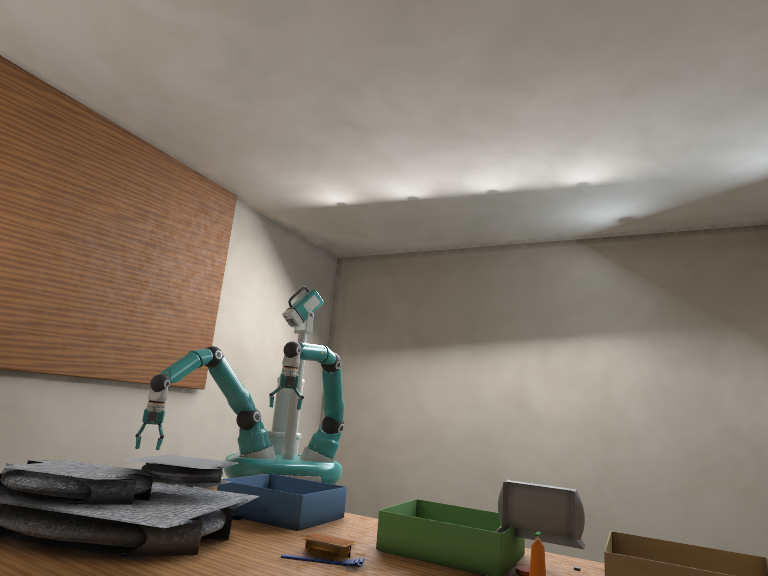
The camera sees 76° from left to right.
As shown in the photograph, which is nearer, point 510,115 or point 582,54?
point 582,54

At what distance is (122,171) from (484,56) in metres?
1.893

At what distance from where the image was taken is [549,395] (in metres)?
3.368

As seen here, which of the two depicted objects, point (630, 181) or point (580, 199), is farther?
point (580, 199)

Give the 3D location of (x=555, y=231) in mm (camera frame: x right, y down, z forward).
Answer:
(1202, -396, 3444)

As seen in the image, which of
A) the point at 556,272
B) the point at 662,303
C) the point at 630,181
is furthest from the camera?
the point at 556,272

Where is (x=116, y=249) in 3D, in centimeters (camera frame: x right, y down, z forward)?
(-136.4, -19.6, 250.6)

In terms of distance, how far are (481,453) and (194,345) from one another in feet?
6.792

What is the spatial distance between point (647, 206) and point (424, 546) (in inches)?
99.42

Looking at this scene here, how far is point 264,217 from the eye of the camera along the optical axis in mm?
3604

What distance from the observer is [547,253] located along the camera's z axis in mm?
3625

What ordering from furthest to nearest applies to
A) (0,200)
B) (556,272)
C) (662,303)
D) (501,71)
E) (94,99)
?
(556,272), (662,303), (94,99), (0,200), (501,71)

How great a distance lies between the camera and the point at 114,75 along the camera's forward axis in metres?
2.141

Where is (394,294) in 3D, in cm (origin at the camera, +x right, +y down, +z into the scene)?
(8.8, 5.4, 411.5)

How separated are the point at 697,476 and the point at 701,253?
1.378 m

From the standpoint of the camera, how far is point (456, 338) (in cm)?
377.2

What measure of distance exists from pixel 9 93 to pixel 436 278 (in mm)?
2864

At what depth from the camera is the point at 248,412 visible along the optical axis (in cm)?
220.7

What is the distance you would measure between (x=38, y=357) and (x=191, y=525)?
1494mm

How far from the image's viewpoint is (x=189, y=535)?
1136 millimetres

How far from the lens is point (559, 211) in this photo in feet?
10.231

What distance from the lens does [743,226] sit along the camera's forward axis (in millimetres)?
3109

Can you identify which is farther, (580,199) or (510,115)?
(580,199)
